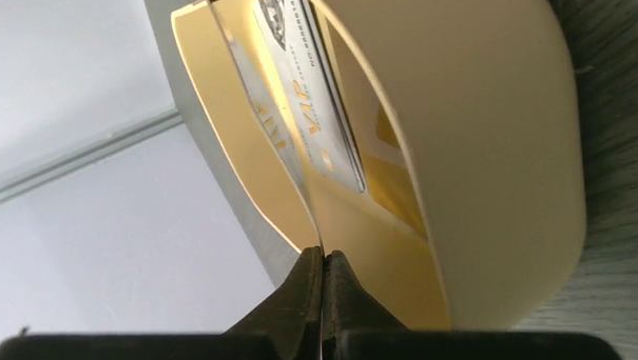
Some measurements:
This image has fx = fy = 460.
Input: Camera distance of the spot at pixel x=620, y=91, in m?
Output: Close to 0.079 metres.
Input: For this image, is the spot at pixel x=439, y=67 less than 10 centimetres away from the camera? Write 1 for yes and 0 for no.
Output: 1
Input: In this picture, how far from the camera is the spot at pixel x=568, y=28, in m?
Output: The camera is 0.083 metres from the spot at pixel x=568, y=28.
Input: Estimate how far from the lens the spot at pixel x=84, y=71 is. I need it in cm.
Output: Somewhere near 70.3 centimetres.
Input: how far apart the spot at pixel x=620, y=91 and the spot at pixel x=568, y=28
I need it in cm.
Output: approx 1.5 centimetres
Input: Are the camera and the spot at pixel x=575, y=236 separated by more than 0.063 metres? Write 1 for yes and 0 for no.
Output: 1
